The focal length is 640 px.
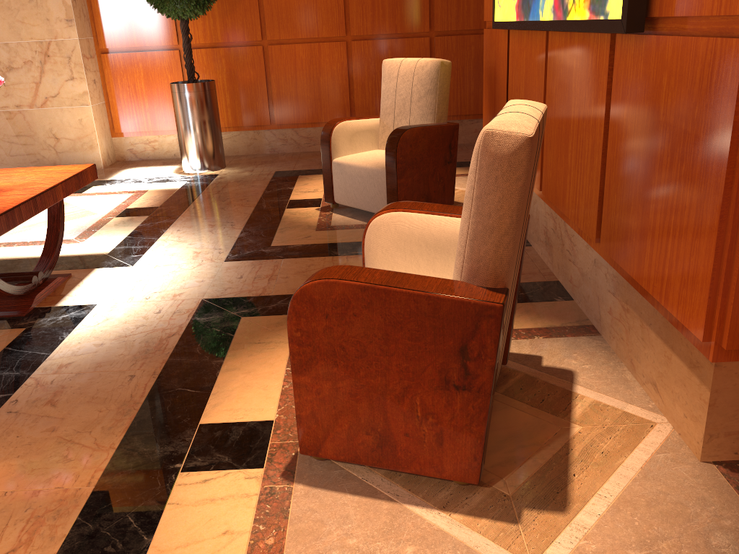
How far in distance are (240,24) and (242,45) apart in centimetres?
19

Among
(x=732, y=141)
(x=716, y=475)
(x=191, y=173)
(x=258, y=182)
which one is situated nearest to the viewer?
(x=732, y=141)

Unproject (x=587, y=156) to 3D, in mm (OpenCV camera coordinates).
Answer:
(836, -365, 2449)

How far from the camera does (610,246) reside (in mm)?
2260

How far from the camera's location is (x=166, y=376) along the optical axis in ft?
7.77

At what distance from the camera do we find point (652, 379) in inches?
81.0

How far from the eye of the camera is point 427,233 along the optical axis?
2135 mm

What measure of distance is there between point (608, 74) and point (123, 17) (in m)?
5.18

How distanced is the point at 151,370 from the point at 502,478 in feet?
4.50

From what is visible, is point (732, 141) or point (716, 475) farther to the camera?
point (716, 475)

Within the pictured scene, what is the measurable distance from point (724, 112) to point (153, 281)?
2.68m

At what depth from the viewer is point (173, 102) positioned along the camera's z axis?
18.5ft

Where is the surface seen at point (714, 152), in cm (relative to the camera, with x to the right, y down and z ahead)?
(84, -24, 156)

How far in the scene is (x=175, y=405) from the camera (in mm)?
2180

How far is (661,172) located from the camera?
184 cm

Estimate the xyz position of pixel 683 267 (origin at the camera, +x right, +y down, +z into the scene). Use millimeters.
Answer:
(855, 45, 1744)

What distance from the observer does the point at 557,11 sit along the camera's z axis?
2527 mm

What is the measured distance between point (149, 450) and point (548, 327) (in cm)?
157

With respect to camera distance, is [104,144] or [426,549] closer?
[426,549]

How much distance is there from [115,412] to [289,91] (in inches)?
181

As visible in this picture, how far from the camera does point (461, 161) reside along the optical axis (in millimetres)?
5664

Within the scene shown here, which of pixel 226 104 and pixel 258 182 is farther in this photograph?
pixel 226 104

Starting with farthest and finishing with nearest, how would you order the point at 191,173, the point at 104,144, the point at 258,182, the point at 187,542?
1. the point at 104,144
2. the point at 191,173
3. the point at 258,182
4. the point at 187,542
